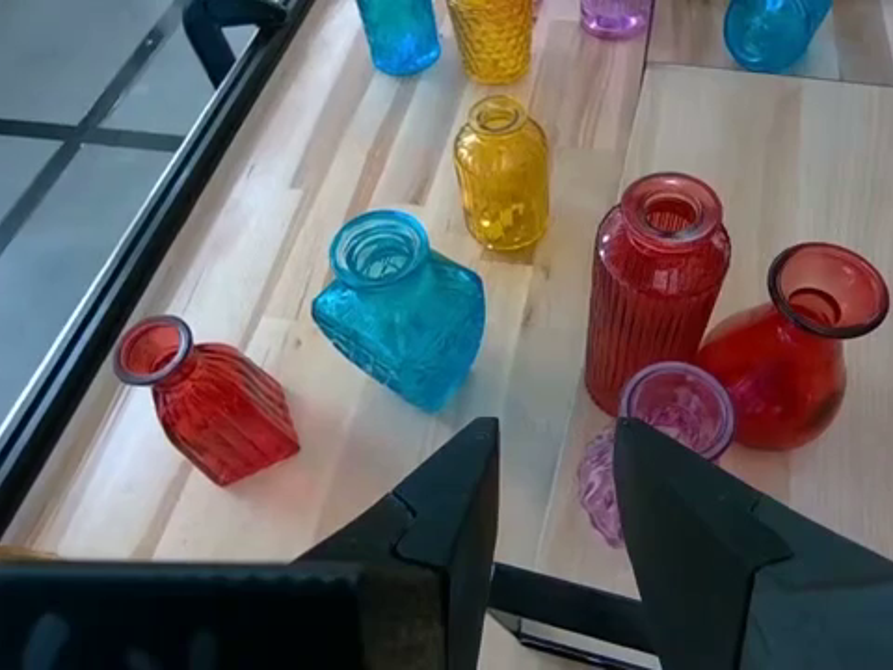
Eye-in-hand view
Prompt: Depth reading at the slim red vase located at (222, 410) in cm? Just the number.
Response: 30.8

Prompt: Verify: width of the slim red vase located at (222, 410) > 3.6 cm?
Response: Yes.

